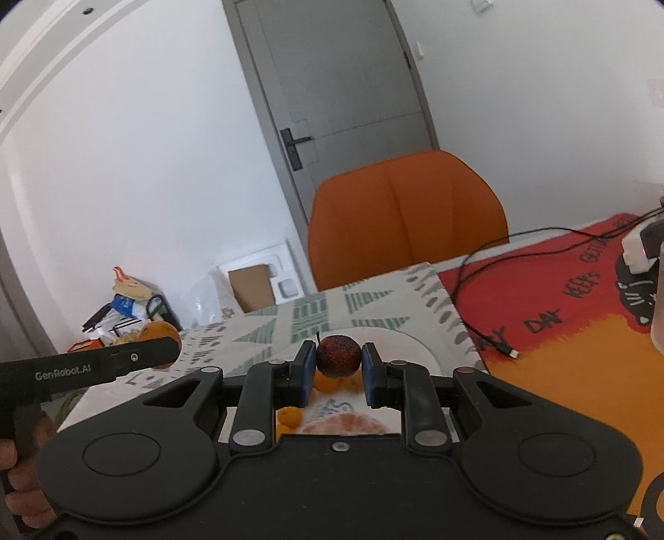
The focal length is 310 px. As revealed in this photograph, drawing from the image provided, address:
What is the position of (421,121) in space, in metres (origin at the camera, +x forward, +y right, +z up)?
(1.486, 0.428, 0.828)

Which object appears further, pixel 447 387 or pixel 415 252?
pixel 415 252

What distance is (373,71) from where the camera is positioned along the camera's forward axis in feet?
4.497

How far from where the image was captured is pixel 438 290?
1.297ft

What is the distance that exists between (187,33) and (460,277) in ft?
6.211

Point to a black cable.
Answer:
(508, 349)

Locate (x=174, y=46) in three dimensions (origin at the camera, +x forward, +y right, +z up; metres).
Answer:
(1.212, -0.955, 1.313)

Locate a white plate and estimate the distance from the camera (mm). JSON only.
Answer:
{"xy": [409, 340], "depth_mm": 288}

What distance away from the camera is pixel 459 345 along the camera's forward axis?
0.944 feet

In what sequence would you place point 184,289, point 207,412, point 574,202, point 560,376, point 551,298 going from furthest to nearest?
point 184,289 → point 574,202 → point 551,298 → point 560,376 → point 207,412

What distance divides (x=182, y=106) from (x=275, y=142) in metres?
0.603

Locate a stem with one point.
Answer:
(318, 337)

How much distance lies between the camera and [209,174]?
1.542 metres

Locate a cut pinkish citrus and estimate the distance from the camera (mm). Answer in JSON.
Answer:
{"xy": [344, 423], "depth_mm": 236}

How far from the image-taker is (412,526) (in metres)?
0.034

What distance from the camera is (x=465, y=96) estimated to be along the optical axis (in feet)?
3.385

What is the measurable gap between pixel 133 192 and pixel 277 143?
95.7cm

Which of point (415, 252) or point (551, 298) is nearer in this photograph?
point (551, 298)

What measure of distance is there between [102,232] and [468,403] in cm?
226.1

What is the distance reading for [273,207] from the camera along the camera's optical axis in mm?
1638

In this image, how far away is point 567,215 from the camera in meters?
0.698
